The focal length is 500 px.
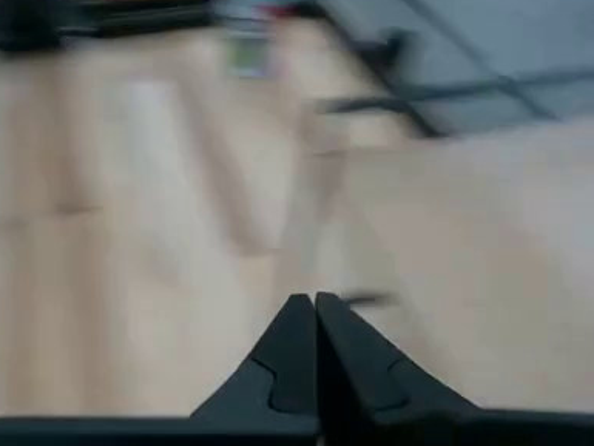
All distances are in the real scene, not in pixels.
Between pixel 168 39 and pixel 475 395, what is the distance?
0.543m

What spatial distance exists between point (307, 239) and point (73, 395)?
21.6cm

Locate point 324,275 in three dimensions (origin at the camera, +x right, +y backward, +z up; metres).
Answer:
(0.021, -0.403, -0.042)

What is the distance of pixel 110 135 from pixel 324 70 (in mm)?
272

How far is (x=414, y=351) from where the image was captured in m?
0.364

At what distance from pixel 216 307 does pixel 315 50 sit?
0.411 metres

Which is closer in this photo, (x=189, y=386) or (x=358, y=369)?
(x=358, y=369)

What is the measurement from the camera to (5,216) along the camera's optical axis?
1.341ft

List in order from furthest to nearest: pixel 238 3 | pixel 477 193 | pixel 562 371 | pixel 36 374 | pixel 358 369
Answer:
pixel 238 3 > pixel 477 193 > pixel 562 371 > pixel 36 374 > pixel 358 369

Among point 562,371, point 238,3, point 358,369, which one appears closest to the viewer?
point 358,369

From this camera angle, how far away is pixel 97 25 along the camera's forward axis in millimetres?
615

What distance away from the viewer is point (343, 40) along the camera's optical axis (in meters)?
0.664

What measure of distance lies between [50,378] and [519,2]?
319.1 cm

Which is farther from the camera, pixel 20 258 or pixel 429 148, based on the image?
pixel 429 148

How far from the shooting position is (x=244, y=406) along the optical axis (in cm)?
6.0

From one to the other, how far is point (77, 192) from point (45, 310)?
4.99 inches

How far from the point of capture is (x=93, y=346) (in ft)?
1.106

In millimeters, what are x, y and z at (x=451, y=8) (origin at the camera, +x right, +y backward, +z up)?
(818, -2761, 1147)

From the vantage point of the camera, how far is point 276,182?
18.59 inches

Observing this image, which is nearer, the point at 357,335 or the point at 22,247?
the point at 357,335

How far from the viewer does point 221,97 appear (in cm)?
56.0

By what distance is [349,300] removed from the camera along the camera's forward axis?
38.9 centimetres

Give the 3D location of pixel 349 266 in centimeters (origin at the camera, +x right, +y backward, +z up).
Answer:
(4.2, -41.2, -3.5)
